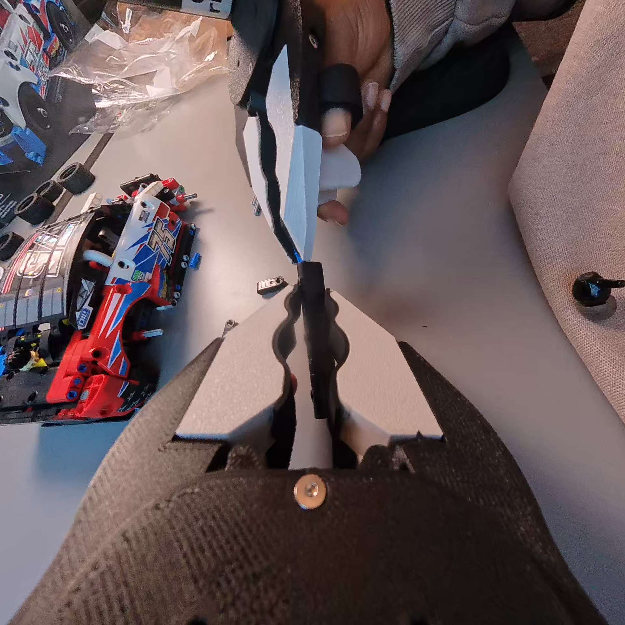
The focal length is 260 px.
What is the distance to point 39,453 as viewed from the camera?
200 millimetres

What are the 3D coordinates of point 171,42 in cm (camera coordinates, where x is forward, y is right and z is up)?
(41.5, -22.3, 42.8)

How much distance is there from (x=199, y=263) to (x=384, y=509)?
9.48 inches

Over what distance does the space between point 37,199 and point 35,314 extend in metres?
0.34

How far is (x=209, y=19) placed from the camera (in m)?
0.42

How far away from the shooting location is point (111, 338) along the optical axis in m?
0.17

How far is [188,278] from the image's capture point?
9.33 inches

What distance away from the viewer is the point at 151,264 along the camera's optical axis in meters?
0.22

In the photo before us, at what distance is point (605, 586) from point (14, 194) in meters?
0.74

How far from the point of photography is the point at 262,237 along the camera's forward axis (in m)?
0.23

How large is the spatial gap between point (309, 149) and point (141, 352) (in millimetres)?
198

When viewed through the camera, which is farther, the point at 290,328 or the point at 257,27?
the point at 257,27

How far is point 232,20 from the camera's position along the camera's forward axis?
0.546 feet

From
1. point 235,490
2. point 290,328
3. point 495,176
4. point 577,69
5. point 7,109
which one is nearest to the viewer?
point 235,490

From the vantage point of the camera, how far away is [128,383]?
17.3 cm

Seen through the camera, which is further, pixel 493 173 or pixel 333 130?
pixel 493 173

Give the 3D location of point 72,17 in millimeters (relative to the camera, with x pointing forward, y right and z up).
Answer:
(447, -409, 502)
